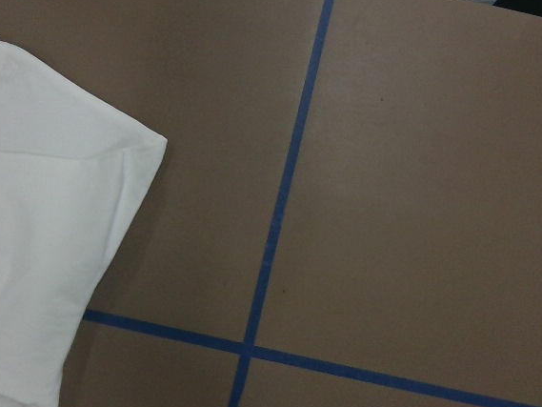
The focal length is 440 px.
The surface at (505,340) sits 40.7 cm from the camera.
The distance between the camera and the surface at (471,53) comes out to 46.1 cm.
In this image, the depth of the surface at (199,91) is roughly 43.3 cm.
